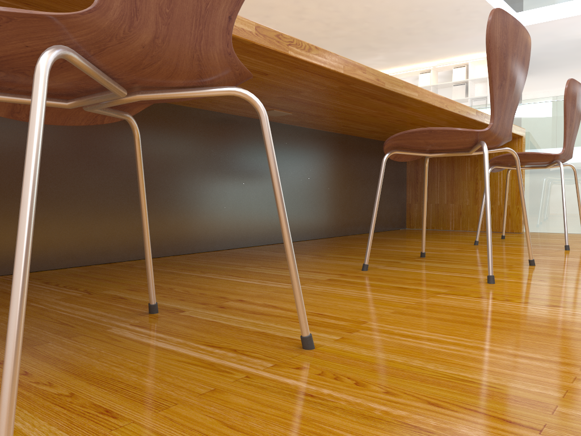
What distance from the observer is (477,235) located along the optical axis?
7.31 ft

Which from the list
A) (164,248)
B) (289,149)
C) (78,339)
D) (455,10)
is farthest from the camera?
(455,10)

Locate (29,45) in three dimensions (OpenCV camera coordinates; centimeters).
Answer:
(-26, -17, 50)

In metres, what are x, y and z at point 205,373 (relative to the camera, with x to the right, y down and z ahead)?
(-0.10, 0.19, 0.62)

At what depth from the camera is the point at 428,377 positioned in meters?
0.60

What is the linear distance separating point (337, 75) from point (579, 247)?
1.38 metres

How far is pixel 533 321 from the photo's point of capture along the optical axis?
2.84 ft

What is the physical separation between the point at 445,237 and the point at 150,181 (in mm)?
1622

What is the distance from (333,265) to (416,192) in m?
1.89

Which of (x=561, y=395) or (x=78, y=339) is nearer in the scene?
(x=561, y=395)

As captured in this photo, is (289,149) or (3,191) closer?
(3,191)

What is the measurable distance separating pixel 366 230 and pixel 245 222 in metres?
1.03

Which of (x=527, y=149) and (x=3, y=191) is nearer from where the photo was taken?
(x=3, y=191)

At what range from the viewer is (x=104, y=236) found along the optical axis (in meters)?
1.64

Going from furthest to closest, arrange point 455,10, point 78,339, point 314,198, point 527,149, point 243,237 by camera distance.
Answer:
point 455,10
point 527,149
point 314,198
point 243,237
point 78,339

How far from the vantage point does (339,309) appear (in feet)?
3.17

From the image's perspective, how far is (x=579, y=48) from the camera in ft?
28.4

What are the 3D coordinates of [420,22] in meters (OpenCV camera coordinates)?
(1.95, -2.93, 7.54)

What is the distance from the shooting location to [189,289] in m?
1.18

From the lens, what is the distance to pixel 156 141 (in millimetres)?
1793

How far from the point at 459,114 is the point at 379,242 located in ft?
2.21

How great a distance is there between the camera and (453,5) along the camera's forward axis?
6936mm

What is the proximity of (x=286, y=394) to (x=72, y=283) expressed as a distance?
2.97ft
